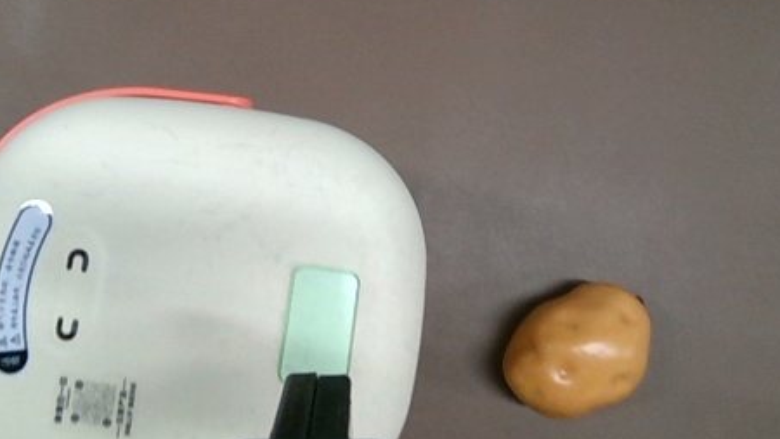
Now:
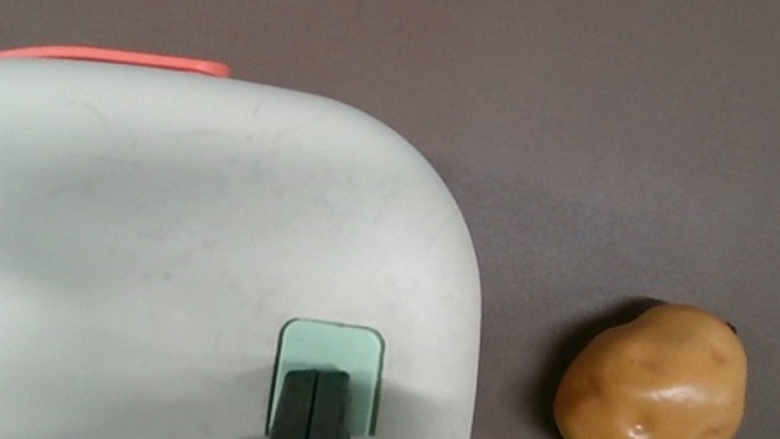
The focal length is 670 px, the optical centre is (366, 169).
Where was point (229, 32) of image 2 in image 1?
[244, 71]
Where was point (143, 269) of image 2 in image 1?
[202, 233]
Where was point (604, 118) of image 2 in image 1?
[542, 137]
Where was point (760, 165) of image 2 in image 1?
[667, 173]
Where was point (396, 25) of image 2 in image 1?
[376, 65]
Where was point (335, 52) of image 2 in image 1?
[328, 87]
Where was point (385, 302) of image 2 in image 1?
[359, 252]
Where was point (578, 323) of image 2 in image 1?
[523, 300]
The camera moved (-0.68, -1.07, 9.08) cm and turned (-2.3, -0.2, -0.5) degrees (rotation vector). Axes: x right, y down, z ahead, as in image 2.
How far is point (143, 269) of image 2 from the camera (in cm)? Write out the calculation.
In image 1: (202, 233)
Lens distortion: small
Corrected for the turn = (202, 233) rotated by (2.3, 0.2, 0.5) degrees = (205, 204)
Parallax in y = 204 - 269 = -65 px
Pixels from centre = 204 - 169 = 35 px
Depth = (focal length · move down - pixels from centre · move ahead) / parallax = (670 · (-1.07) - 35 · 9.08) / (-65) = (-716.9 - 317.8) / (-65) = -1034.7 / (-65) = 15.9 cm
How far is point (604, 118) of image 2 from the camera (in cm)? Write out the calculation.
In image 1: (542, 137)
Lens distortion: small
Corrected for the turn = (542, 137) rotated by (2.3, 0.2, 0.5) degrees = (545, 111)
Parallax in x = 545 - 604 = -59 px
Pixels from centre = 545 - 366 = 179 px
Depth = (focal length · move right - pixels from centre · move ahead) / parallax = (670 · (-0.68) - 179 · 9.08) / (-59) = (-455.6 - 1625.32) / (-59) = -2080.92 / (-59) = 35.3 cm
